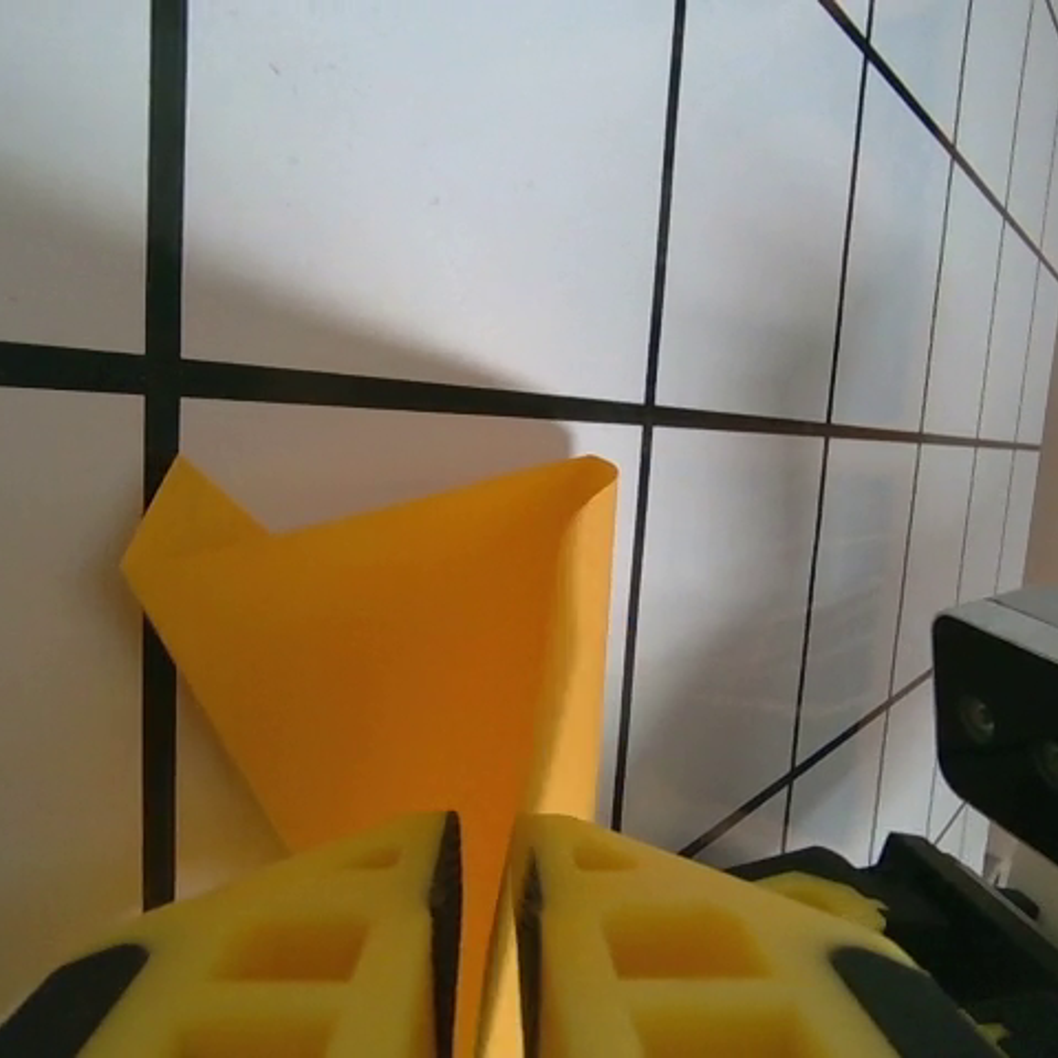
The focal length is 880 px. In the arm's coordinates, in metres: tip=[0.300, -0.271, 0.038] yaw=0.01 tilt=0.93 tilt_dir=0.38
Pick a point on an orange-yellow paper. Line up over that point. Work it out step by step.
Orange-yellow paper: at (389, 662)
Where the gripper would land: (364, 800)
Offset right in the picture ≈ 0.004 m
Offset up in the picture ≈ 0.016 m
Picture right, in the arm's axes = (cos(yaw), sin(yaw)) = (cos(0.01), sin(0.01)) = (1.000, 0.010)
Picture up, in the arm's axes = (-sin(yaw), cos(yaw)) = (-0.010, 1.000)
Move = offset right × picture right + offset up × picture up = 0.004 × (1.000, 0.010) + 0.016 × (-0.010, 1.000) = (0.004, 0.016) m
Goal = tip + move = (0.300, -0.271) + (0.004, 0.016) = (0.304, -0.255) m
Distance to move = √(0.004² + 0.016²) = 0.016 m
Lined up to begin with (within 0.02 m)? 0.016 < 0.02, so yes
